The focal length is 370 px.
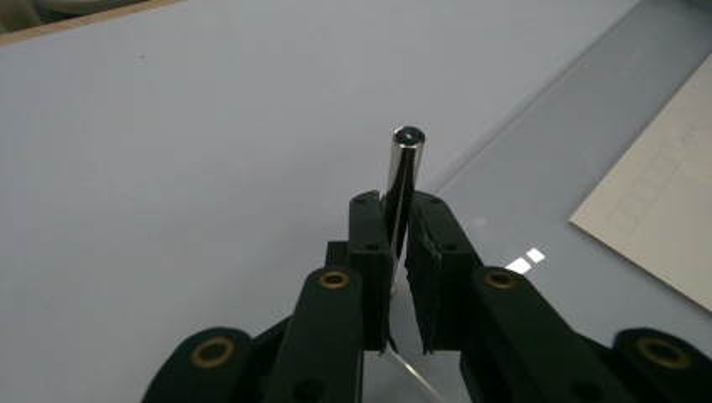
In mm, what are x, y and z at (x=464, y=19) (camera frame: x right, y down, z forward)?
(70, -118, 235)

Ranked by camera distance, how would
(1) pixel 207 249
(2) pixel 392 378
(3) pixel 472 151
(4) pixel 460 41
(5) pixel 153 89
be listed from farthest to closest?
(4) pixel 460 41 > (5) pixel 153 89 > (3) pixel 472 151 > (1) pixel 207 249 > (2) pixel 392 378

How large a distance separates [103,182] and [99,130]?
3.6cm

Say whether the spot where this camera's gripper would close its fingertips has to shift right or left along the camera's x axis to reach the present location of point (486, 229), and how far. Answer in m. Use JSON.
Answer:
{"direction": "right", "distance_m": 0.039}

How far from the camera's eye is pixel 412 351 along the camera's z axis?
104 mm

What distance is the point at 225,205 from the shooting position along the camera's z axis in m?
0.145

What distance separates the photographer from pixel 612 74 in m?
0.197

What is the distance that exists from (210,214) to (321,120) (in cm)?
6.8

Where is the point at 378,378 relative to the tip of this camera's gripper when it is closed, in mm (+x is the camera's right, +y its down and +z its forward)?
(-3, 44, -8)

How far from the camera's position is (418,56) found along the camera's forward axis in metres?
0.209

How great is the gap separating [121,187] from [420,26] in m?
0.191

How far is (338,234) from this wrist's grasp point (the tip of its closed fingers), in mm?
28

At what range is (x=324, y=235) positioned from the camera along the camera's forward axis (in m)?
0.136

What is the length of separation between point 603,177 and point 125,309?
188 mm

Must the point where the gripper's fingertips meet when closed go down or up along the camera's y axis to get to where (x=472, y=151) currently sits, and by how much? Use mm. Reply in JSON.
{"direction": "up", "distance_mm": 29}

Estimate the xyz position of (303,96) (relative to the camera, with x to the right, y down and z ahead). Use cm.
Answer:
(-2.7, -5.4, 18.7)

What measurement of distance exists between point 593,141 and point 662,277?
6.8 centimetres

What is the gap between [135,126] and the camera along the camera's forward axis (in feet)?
0.570

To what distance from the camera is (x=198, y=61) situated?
20.7cm

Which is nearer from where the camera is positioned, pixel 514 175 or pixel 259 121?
pixel 514 175

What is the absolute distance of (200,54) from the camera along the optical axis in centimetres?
21.1

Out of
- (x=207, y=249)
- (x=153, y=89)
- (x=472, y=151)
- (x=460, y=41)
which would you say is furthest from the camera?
(x=460, y=41)

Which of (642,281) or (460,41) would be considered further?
(460,41)

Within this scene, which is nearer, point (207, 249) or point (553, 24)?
point (207, 249)

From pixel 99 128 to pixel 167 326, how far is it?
0.370 ft

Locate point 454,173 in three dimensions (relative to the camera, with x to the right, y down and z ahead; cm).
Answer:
(4.1, -1.2, 15.4)

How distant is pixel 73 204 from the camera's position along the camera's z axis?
146 mm
